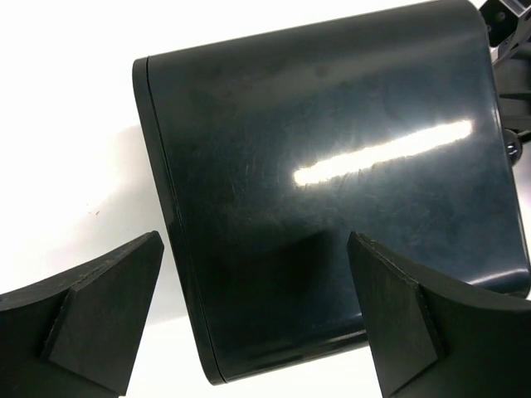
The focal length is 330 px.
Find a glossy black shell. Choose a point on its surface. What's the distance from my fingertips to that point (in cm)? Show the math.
Where the fingertips would meet: at (253, 239), depth ≈ 14.9 cm
Glossy black shell: at (332, 182), depth ≈ 16.9 cm
Ahead = object depth - fingertip depth = 16.9 - 14.9 = 2.0 cm
Right of the fingertips ≈ 4.0 cm
Down from the fingertips ≈ -2.7 cm
Total distance = sqrt(ahead^2 + right^2 + down^2) = sqrt(2.0^2 + 4.0^2 + (-2.7)^2) = 5.2 cm
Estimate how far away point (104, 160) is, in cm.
33.7
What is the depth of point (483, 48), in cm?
17.3
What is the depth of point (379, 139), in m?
0.17
